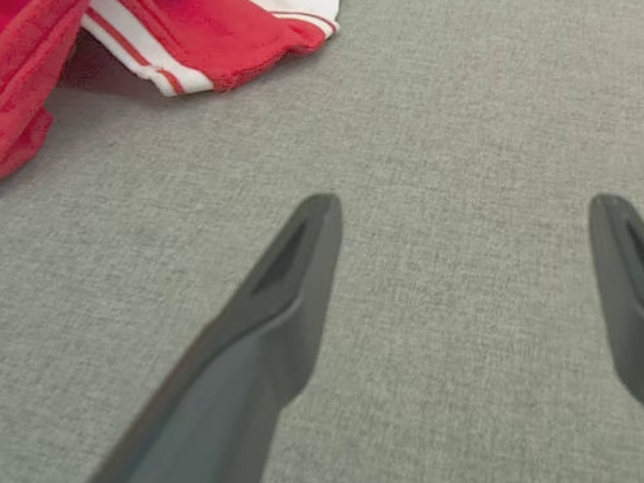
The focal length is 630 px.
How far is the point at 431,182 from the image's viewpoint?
0.224 meters

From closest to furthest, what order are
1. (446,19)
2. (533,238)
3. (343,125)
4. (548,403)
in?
(548,403), (533,238), (343,125), (446,19)

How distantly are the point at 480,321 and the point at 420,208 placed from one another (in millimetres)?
49

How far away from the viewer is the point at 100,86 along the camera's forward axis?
0.926 feet

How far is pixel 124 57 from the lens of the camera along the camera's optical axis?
0.259 meters

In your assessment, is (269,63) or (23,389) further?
(269,63)

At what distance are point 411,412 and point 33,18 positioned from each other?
0.581 ft

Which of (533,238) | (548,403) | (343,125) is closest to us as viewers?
(548,403)

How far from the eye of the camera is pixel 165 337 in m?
0.197

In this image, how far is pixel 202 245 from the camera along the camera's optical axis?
0.217 metres

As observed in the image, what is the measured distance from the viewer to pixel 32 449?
7.20 inches

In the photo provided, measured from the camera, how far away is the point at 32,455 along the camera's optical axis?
182 mm

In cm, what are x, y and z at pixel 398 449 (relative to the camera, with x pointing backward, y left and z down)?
(-16.8, -2.1, 5.4)

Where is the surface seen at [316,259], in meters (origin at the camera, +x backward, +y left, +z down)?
(-0.094, 0.000, 0.002)

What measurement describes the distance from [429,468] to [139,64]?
190 mm

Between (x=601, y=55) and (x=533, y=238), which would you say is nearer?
(x=533, y=238)

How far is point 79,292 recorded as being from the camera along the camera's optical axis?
8.32 inches

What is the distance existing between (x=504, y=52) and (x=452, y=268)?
0.435ft

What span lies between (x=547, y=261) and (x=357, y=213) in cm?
6.7

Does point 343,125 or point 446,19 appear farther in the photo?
point 446,19

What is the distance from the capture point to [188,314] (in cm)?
20.1

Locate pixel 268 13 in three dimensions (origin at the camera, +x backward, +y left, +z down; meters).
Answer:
(-0.281, 0.023, -0.103)

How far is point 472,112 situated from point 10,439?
188 millimetres
